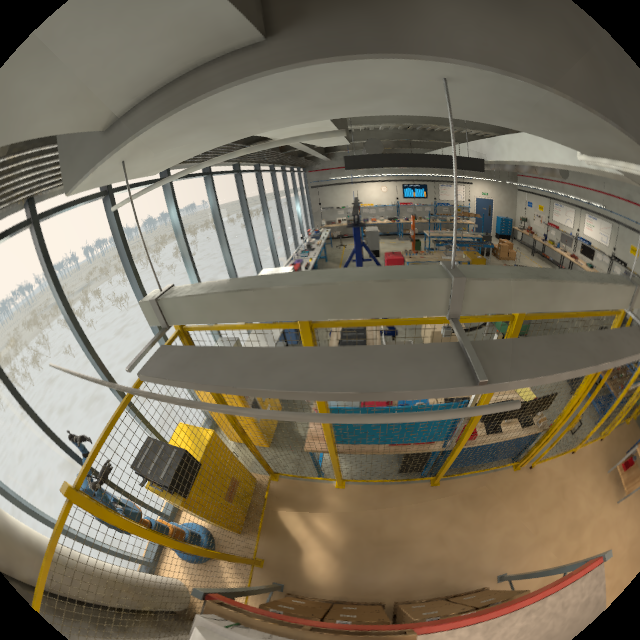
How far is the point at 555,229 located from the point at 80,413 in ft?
58.729

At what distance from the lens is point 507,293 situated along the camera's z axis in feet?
2.341

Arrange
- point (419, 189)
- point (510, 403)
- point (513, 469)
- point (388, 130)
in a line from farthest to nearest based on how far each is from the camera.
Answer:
point (419, 189) > point (388, 130) > point (513, 469) > point (510, 403)

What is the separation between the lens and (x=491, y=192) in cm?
912.3

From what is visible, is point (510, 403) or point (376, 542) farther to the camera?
point (376, 542)

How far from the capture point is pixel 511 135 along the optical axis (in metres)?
1.950

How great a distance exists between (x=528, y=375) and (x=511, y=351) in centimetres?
11.4

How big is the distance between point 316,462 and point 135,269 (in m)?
2.949

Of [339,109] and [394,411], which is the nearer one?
[339,109]

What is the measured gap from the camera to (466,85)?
0.431 meters

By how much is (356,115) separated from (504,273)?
103.1 centimetres

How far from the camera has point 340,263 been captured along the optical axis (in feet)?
28.986

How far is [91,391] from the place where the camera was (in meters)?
4.762

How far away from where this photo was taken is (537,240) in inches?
286.54

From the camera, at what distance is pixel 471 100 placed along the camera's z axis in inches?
21.75

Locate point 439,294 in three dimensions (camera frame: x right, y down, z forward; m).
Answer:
(0.409, -0.087, 0.769)

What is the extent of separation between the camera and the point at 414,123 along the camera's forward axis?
378.0 cm

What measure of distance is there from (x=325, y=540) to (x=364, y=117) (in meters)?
7.077

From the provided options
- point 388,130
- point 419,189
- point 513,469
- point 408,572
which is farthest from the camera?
point 419,189

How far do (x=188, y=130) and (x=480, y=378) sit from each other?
1.338m

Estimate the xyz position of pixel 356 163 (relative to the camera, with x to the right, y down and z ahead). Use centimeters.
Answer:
(60.0, -257.3, 343.8)

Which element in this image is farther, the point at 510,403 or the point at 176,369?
the point at 176,369

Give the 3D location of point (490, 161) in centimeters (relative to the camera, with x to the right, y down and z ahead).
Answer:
(291.9, -271.4, 285.5)
